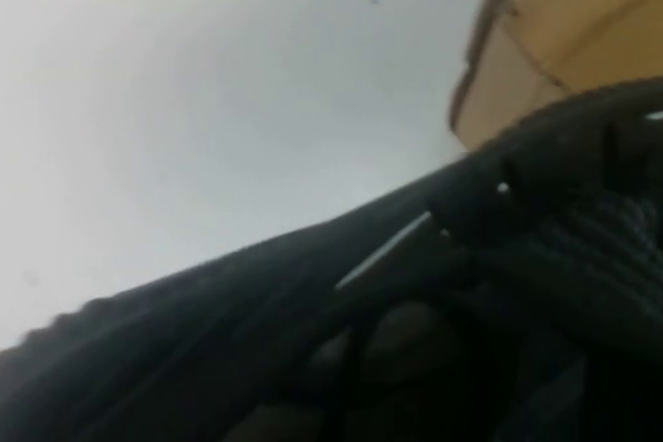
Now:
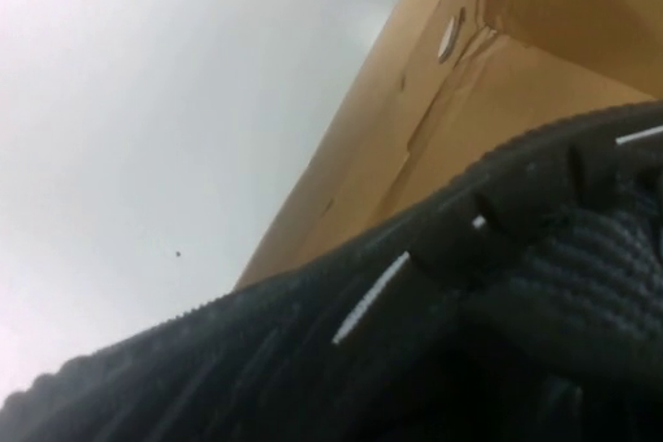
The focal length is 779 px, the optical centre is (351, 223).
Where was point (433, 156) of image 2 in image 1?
[645, 11]
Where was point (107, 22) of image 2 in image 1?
out of view
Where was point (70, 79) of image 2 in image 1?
out of view
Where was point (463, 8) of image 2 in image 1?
out of view
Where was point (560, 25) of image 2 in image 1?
out of view
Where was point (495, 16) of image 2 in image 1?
out of view
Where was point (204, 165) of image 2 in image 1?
out of view
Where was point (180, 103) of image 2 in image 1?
out of view
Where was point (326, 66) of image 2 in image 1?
out of view
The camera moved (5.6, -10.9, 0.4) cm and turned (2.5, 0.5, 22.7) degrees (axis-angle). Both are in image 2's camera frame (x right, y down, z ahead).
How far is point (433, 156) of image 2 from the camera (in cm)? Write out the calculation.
In image 1: (645, 11)
Lens distortion: small
With the camera's turn undone = (645, 11) rotated by (-2.5, -0.5, -22.7) degrees = (537, -47)
Shift in y = -47 - 156 = -203 px
Pixels from centre = -47 - 223 = -270 px
Depth = (focal length × move down - pixels from centre × move ahead) / shift = (779 × (-10.9) - (-270) × 0.4) / (-203) = (-8491.1 - (-108)) / (-203) = -8383.1 / (-203) = 41.3 cm
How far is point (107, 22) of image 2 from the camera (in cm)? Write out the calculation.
In image 1: out of view, so can't triangulate
Depth ≈ 47.3 cm
